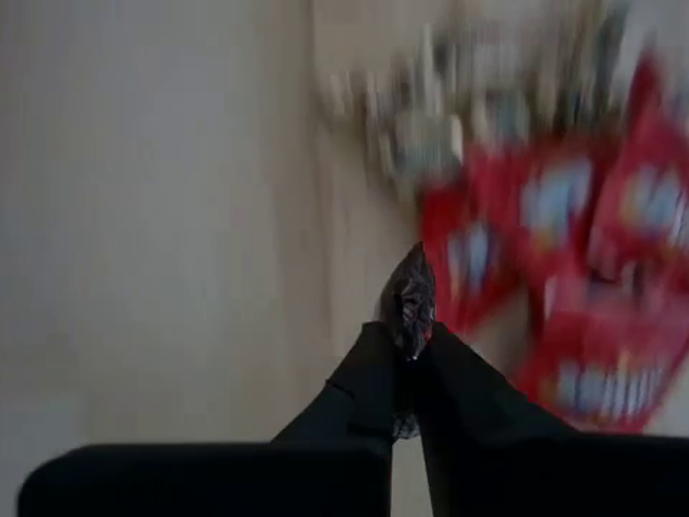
**Camera-to-surface at (612,194) range in millimetres? Roughly is fine. Use a full sentence.**
Seen from the camera, the surface at (612,194) lies at a depth of 175 mm.

**Looking at this photo, would you say the surface at (106,414) is nearer to the camera than the surface at (447,349)? Return a boolean.**
false

**Find the depth of the dark mini bar seen at (408,299). I need it in millimetres. Roughly is fine. Use a full sentence.**
The dark mini bar seen at (408,299) has a depth from the camera of 96 mm.

**Is the surface at (503,329) set back farther from the camera than the surface at (147,332)? Return a boolean.**
true

